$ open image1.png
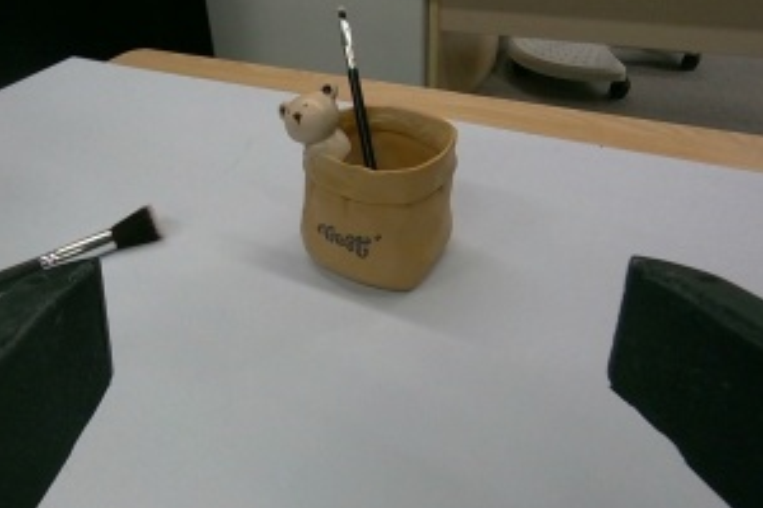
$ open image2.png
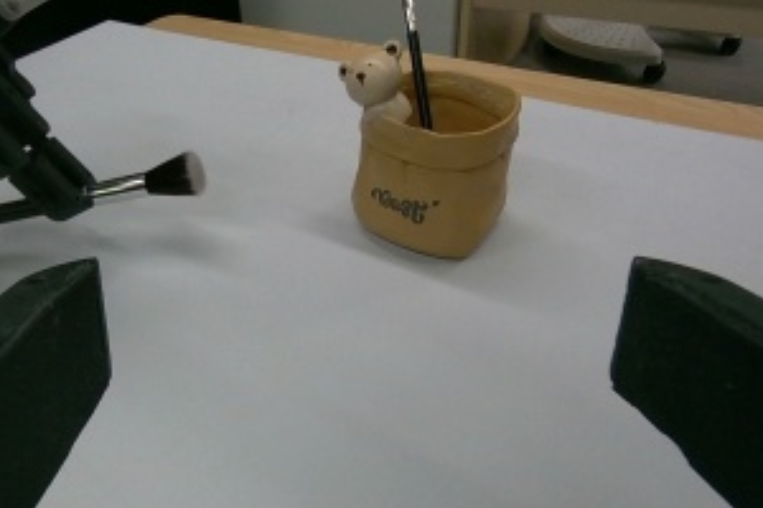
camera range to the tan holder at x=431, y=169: 26.1cm
